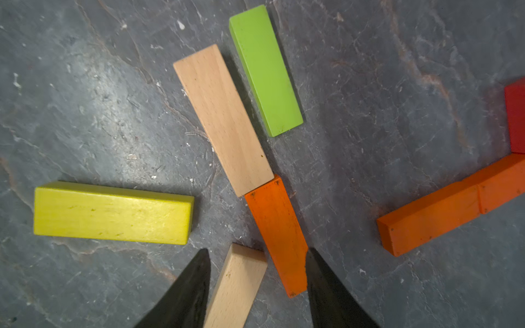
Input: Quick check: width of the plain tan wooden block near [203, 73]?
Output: 3cm.
